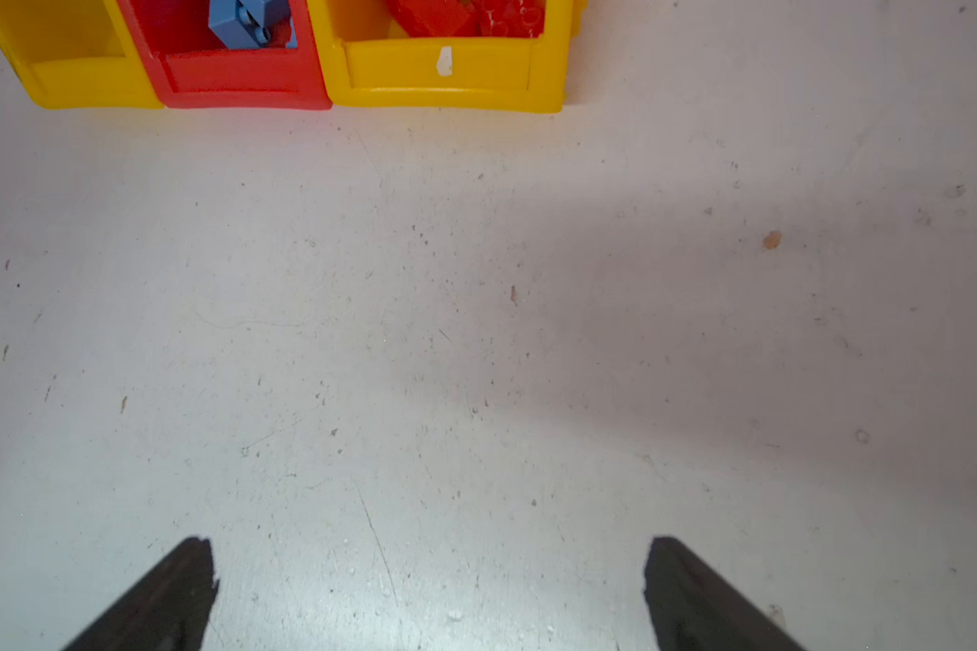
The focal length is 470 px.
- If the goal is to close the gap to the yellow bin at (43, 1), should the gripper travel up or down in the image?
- up
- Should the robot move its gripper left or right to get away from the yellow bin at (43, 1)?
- right
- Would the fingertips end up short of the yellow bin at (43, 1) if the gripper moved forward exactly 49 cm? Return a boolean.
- false
